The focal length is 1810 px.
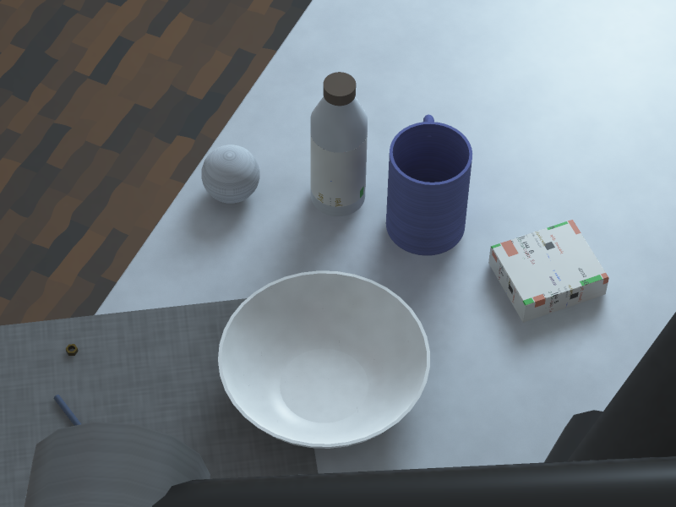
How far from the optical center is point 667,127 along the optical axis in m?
1.83

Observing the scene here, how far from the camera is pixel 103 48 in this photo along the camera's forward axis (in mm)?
3179

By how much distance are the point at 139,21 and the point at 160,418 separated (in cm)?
171.0

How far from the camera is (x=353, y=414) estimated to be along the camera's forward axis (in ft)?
5.30

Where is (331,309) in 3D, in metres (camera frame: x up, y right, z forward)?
(-0.052, -0.006, 1.663)

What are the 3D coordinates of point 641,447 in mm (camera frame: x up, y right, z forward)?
(-130, 203, 1212)

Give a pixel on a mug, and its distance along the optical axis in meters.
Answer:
(426, 204), 1.670 meters

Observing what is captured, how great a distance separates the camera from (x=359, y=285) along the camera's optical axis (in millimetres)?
1650

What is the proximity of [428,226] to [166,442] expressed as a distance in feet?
2.59

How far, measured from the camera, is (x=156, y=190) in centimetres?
298.5

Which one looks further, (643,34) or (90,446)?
(643,34)

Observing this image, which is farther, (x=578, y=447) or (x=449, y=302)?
(x=449, y=302)

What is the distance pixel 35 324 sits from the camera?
1.68 meters

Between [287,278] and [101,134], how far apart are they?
147.1cm

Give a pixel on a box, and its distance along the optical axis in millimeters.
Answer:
(547, 270), 1687 millimeters

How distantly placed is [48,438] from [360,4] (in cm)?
107.0

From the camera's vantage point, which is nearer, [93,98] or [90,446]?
[90,446]

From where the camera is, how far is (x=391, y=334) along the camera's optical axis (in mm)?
1643

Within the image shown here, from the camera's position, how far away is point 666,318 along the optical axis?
1.69 metres
